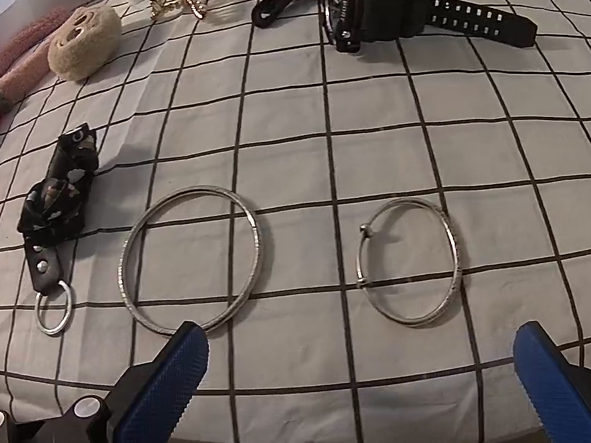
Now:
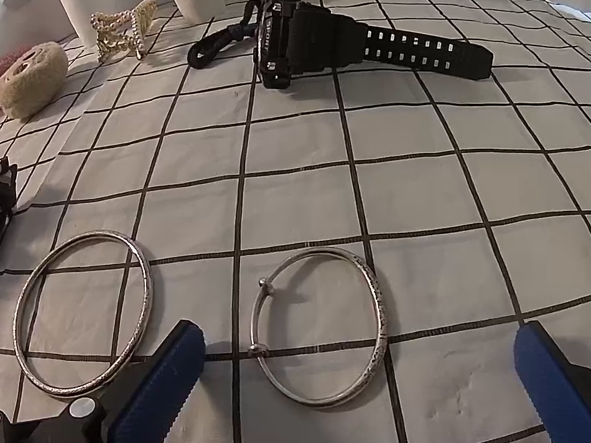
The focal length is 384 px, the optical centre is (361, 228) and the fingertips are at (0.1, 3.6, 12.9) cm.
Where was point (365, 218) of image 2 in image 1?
[438, 173]
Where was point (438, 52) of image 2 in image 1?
[488, 21]
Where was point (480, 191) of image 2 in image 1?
[528, 154]
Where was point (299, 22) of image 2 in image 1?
out of view
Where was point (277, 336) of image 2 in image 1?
[377, 270]
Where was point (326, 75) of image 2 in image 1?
[392, 41]
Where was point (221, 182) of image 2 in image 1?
[310, 140]
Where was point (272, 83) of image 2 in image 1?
[344, 48]
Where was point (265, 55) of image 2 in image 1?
[340, 25]
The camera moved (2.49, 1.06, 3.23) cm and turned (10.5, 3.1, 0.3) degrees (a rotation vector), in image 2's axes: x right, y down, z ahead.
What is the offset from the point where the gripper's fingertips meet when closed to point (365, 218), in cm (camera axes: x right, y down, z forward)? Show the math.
Match in image 1: (438, 173)
Lens distortion: small
Corrected for the turn = (438, 173) rotated by (-10.5, -3.1, -0.3) degrees = (416, 244)
Shift in x = 416 - 365 = 51 px
Pixels from centre = 416 - 361 = 55 px
Depth = (focal length * move right - pixels from centre * move ahead) / shift = (384 * 2.49 - 55 * 3.23) / 51 = (956.16 - 177.65) / 51 = 778.51 / 51 = 15.3 cm
Right of the camera = (x - centre x) * depth / focal length = (365 - 361) * 15.3 / 384 = 0.2 cm
Down from the camera = (y - centre y) * depth / focal length = (218 - 228) * 15.3 / 384 = -0.4 cm
Offset = (right, down, depth) - fingertips = (0.2, -0.4, 15.3) - (0.1, 3.6, 12.9) = (0.1, -4.0, 2.4) cm
Between the fingers? no
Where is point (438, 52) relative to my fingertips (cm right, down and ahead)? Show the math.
Match in image 1: (488, 21)
Lens distortion: too large to triangulate
Estimated depth: about 20.7 cm
Right of the camera: about 4.6 cm
Down from the camera: about -10.4 cm
Offset = (right, down, depth) - fingertips = (4.6, -10.4, 20.7) - (0.1, 3.6, 12.9) = (4.5, -14.0, 7.8) cm
Between the fingers? no
